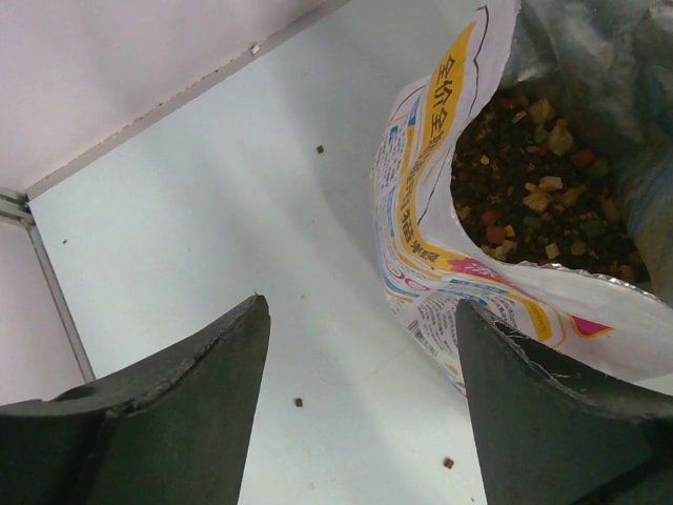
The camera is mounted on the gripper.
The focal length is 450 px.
Q: Need to know the nearer one: the table at pixel [210, 210] or the spot at [183, 403].
A: spot at [183, 403]
Q: closest to cam between the spot at [246, 424] and the open bag at pixel [421, 242]?
A: spot at [246, 424]
Q: How far off is the spot at [191, 256] from whoever took this picture (cm)? Number only.
A: 53.8
Q: Compared with the spot at [257, 344], is the spot at [68, 84] closer to the camera? Return a boolean.
A: false
Q: How far does the spot at [172, 38] lie from the point of view of this shot (cm)? Number only.
A: 52.0
Q: the depth at the spot at [153, 45] (cm)? Number only.
A: 51.8
